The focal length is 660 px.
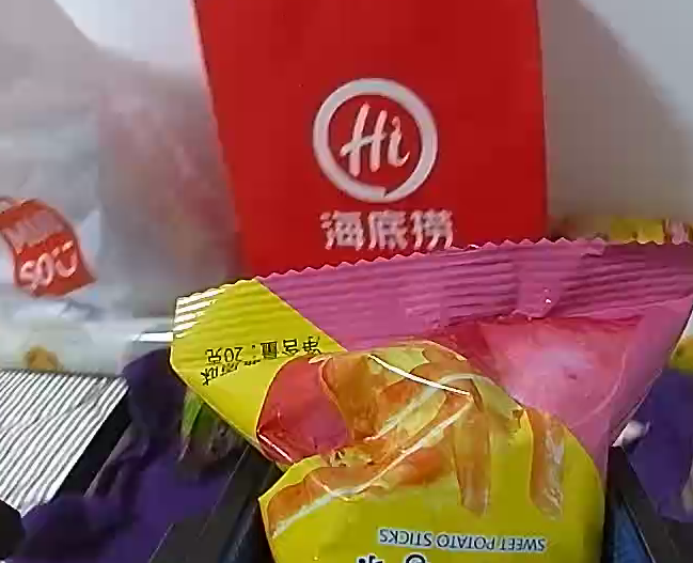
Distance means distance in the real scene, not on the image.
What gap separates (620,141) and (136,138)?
1.264ft

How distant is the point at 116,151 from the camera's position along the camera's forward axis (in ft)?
1.534

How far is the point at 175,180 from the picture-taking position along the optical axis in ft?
1.688

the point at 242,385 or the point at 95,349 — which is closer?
the point at 242,385

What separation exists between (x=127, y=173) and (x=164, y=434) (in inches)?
7.62

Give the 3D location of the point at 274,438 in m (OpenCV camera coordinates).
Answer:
(-0.012, 0.025, 0.102)

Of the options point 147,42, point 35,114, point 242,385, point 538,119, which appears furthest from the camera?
point 147,42

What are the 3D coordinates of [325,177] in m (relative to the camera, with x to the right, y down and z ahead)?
(-0.015, -0.072, 0.455)

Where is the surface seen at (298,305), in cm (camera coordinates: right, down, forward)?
(-0.8, 0.4, 11.5)

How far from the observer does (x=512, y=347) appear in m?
0.104

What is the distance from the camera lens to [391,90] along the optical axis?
0.410 m

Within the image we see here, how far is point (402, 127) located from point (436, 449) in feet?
1.167

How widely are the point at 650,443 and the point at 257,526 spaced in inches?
11.08

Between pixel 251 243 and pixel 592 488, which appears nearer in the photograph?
pixel 592 488

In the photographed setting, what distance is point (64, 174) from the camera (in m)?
0.452

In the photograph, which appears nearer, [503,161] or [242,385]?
[242,385]

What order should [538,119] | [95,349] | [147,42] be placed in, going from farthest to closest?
[147,42]
[95,349]
[538,119]

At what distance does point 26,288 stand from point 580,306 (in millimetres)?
522

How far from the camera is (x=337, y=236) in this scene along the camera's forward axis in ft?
1.555

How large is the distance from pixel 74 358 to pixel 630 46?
0.504m

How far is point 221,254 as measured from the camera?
539 mm

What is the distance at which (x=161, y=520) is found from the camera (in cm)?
36.0

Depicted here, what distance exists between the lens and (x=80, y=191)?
460 millimetres
